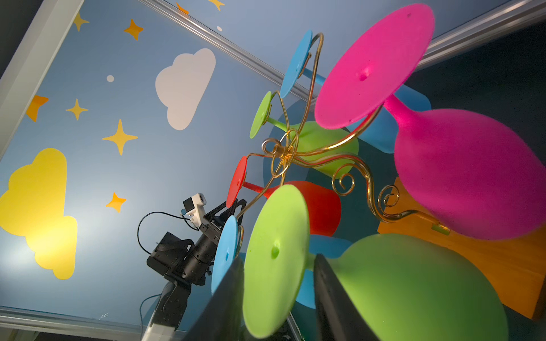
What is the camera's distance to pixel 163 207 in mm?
712

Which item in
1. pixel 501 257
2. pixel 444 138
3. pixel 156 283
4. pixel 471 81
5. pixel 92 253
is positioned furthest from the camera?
pixel 156 283

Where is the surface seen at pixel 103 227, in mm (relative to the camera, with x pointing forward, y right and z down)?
(654, -589, 228)

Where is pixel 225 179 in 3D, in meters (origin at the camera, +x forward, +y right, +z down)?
(0.781, -0.204, 0.086)

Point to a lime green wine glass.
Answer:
(414, 280)

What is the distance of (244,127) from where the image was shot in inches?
31.49

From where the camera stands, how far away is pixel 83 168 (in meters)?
0.633

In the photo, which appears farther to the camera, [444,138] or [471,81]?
[471,81]

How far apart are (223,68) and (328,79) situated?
71.8 centimetres

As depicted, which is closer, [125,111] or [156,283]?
[125,111]

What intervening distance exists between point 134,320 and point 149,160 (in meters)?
0.546

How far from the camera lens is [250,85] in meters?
0.803

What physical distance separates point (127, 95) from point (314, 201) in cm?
73.5

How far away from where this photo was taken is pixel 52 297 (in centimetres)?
61.8

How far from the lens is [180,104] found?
0.721 m

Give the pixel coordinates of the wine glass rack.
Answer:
(283, 153)

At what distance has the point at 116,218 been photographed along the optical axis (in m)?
0.666

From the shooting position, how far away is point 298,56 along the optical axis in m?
0.230

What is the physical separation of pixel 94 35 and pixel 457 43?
99.5cm
